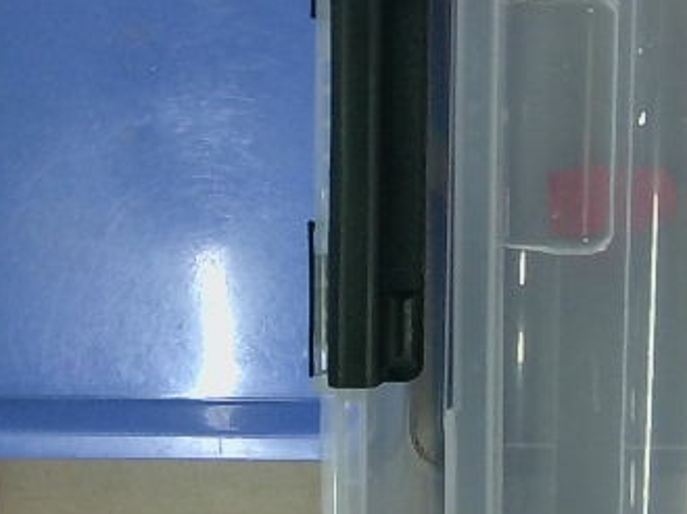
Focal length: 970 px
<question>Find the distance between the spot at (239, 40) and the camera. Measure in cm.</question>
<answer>about 49.0 centimeters</answer>
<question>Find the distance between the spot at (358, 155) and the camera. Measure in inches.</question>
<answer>about 12.5 inches</answer>
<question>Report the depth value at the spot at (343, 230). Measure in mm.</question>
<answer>about 319 millimeters</answer>
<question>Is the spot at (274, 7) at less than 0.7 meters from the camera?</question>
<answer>yes</answer>
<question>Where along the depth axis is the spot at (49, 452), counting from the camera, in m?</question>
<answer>about 0.493 meters</answer>
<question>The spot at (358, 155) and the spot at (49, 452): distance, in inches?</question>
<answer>about 10.4 inches</answer>
